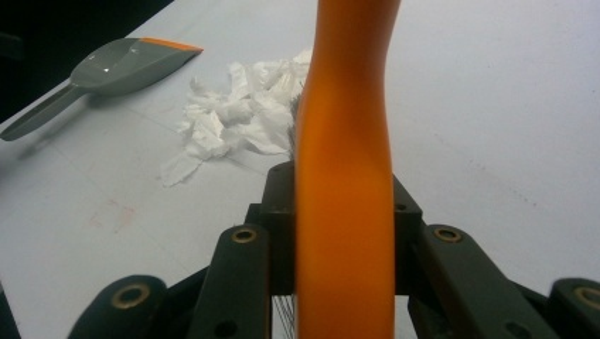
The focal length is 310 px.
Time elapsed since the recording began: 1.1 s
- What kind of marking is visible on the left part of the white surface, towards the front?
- A faint reddish smudge
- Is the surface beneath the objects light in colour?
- Yes, it is.
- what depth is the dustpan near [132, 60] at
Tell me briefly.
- Close to 47.6 cm.
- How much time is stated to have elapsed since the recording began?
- 1.1 s
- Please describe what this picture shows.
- A dark gripper holds a brush with an orange handle over a white surface, on which lie crumpled white paper and a grey dustpan with an orange edge.
